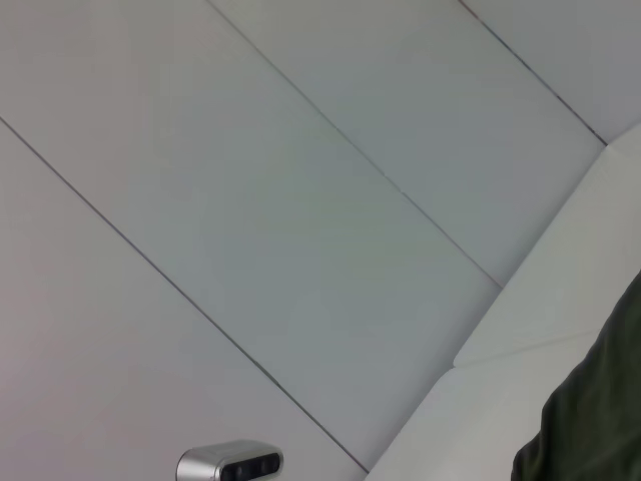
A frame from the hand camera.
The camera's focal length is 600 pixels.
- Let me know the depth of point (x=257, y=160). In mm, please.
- Approx. 1000 mm
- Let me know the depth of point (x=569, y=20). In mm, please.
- Approx. 1083 mm
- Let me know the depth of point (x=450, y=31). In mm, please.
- Approx. 1184 mm
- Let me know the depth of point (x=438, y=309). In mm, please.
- Approx. 1021 mm
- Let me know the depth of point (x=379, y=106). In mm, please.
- Approx. 1101 mm
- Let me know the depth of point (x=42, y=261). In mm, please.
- Approx. 856 mm
